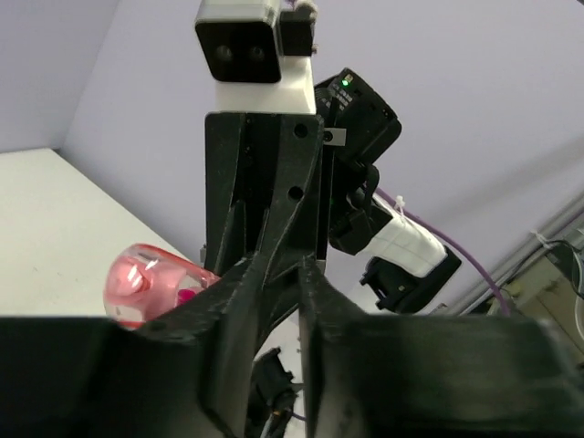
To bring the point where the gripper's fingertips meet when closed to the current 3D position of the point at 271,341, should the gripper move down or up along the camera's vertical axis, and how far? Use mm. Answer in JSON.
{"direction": "down", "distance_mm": 260}

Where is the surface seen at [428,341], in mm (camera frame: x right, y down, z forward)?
(13, 11, 33)

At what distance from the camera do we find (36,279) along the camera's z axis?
0.60 metres

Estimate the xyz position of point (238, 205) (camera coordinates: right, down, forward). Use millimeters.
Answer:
(-27, -8, 183)

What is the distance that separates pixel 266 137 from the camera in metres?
0.20

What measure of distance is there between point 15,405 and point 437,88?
2.477 ft

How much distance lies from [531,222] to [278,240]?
71.0cm

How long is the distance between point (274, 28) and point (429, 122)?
59.5 cm

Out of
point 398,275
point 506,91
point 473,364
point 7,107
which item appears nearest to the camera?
point 473,364

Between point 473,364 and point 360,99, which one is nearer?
point 473,364

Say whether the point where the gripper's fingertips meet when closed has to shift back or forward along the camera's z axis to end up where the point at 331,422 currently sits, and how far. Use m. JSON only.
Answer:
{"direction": "back", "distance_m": 0.097}

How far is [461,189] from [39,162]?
3.074 ft

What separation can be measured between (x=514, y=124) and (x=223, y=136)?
0.66m

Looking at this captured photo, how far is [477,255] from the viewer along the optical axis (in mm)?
740

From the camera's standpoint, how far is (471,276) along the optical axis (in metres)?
0.76

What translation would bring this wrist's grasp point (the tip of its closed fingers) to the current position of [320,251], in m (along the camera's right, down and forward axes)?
(0.024, 0.001, 0.070)

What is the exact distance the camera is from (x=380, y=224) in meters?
0.36

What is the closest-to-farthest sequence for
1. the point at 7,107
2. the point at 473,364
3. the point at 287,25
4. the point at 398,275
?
the point at 473,364 < the point at 287,25 < the point at 398,275 < the point at 7,107

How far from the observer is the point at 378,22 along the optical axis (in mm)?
662

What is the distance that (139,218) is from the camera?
0.94m

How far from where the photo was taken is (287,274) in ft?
0.60

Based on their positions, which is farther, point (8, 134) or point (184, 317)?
point (8, 134)

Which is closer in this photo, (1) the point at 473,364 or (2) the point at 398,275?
(1) the point at 473,364

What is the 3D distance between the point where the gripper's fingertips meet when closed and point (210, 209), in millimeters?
52

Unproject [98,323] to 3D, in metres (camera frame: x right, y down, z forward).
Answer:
(-0.019, 0.010, 0.034)

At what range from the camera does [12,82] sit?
69.2cm

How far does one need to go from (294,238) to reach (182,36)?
0.75 metres
